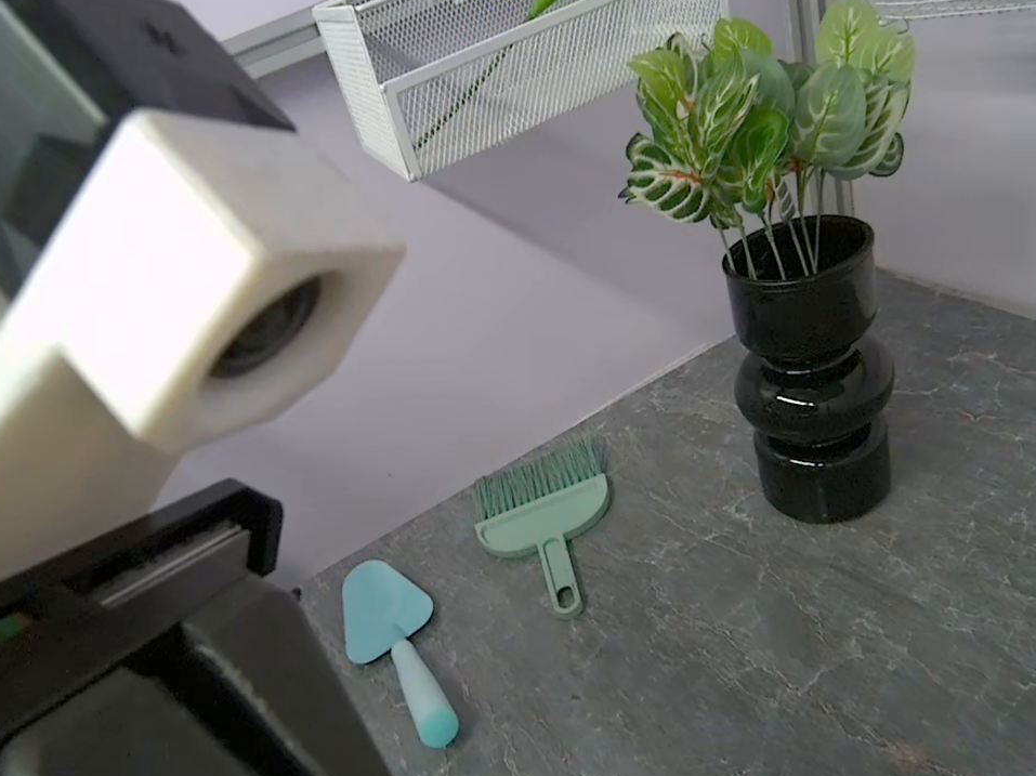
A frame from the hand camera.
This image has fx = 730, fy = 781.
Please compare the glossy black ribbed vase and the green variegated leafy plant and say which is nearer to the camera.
the green variegated leafy plant
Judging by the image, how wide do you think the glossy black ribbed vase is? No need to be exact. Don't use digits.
ten centimetres
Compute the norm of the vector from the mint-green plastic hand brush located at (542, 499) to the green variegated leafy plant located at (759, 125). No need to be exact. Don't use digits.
thirty-three centimetres
